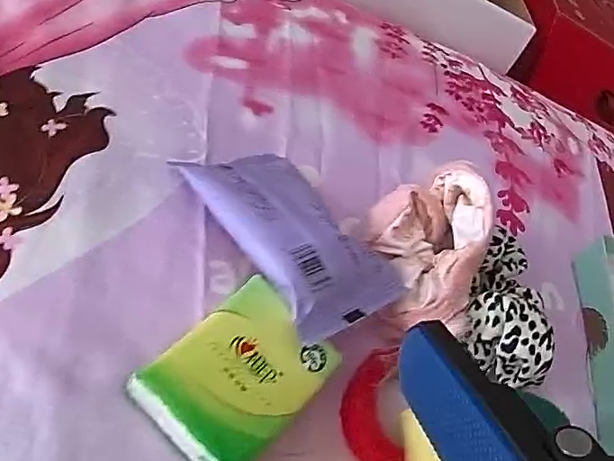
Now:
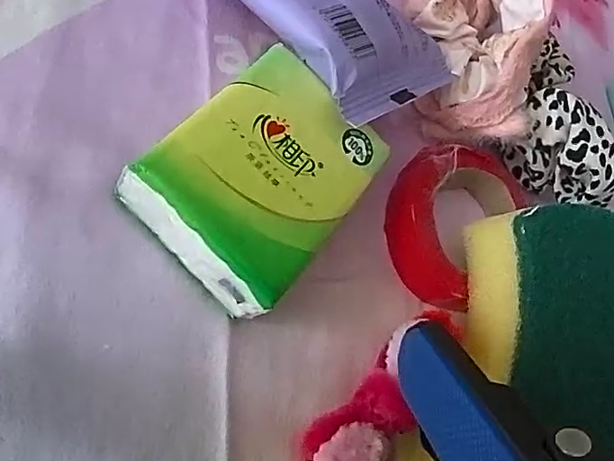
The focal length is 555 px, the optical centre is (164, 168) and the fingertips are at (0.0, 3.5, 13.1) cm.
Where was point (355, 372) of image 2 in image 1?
out of view
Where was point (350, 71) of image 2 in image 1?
[308, 302]
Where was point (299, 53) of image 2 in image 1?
[272, 284]
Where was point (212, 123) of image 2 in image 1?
[198, 344]
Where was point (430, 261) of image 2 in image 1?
[373, 438]
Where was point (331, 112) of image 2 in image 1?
[292, 334]
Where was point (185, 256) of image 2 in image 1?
[175, 438]
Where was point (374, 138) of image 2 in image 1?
[329, 349]
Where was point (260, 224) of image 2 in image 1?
[230, 419]
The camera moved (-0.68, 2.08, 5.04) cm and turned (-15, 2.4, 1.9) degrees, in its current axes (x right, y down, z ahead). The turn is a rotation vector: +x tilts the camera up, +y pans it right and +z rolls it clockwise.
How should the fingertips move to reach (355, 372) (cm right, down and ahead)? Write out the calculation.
Same point in image 1: out of view, so can't triangulate
Estimated depth ≈ 13.8 cm
Right of the camera ≈ 5.2 cm
Down from the camera ≈ 5.6 cm
Offset = (right, down, depth) − fingertips = (5.2, 5.6, 13.8) − (0.0, 3.5, 13.1) = (5.2, 2.1, 0.7) cm
Would closing now pinch that exact spot? no
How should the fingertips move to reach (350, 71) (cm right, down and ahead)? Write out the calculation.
Same point in image 1: (308, 302)
Lens distortion: too large to triangulate
Estimated depth ≈ 13.9 cm
Right of the camera ≈ 4.9 cm
Down from the camera ≈ -2.6 cm
Offset = (right, down, depth) − fingertips = (4.9, -2.6, 13.9) − (0.0, 3.5, 13.1) = (4.9, -6.1, 0.8) cm
Would closing now pinch that exact spot? no
